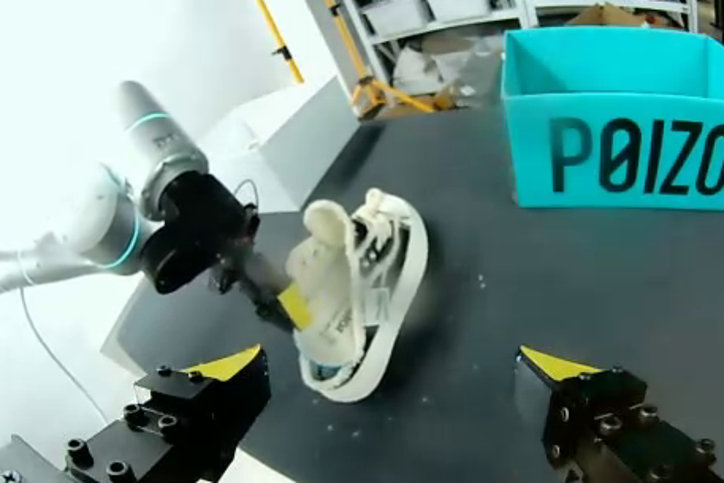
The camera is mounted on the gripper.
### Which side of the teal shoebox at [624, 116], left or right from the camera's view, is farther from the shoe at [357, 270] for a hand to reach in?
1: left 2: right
2

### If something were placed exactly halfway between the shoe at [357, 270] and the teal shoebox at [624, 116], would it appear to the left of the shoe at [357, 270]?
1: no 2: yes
1

